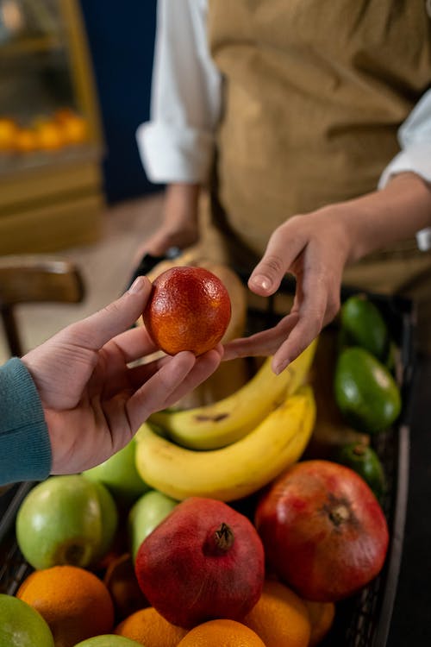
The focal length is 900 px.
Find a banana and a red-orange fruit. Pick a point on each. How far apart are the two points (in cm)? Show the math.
Banana: pixel (231, 459), depth ≈ 75.0 cm
Red-orange fruit: pixel (187, 310), depth ≈ 67.7 cm
Difference in the image plane ≈ 12.7 cm
Depth difference = 75.0 - 67.7 = 7.3 cm
Distance = √(difference in the image plane² + depth difference²) = √(12.7² + 7.3²) = 14.6 cm
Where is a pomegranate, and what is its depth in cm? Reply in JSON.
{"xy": [321, 530], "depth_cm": 69.9}
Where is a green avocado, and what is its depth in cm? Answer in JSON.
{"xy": [365, 391], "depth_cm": 79.6}
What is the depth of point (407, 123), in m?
0.935
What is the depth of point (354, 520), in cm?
70.5
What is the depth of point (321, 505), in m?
0.711
